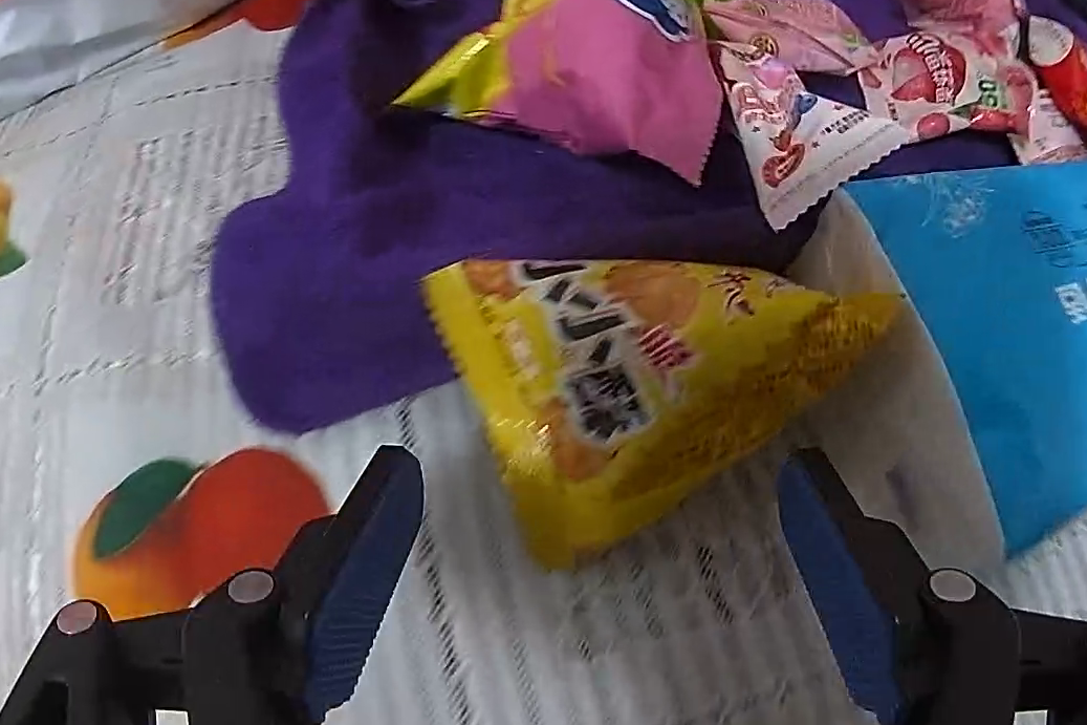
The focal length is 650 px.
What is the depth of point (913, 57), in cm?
22.0
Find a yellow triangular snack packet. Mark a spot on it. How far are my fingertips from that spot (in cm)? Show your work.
Where the fingertips would meet: at (599, 459), depth ≈ 13.1 cm
Yellow triangular snack packet: at (645, 392), depth ≈ 11.9 cm
Ahead = object depth − fingertip depth = 11.9 − 13.1 = -1.2 cm
Right of the fingertips ≈ 0.8 cm
Down from the fingertips ≈ -1.6 cm
Total distance = √(ahead² + right² + down²) = √((-1.2)² + 0.8² + (-1.6)²) = 2.2 cm
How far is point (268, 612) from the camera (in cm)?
6.7
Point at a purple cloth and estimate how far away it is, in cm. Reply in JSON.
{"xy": [362, 235], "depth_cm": 13.5}
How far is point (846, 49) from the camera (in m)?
0.203
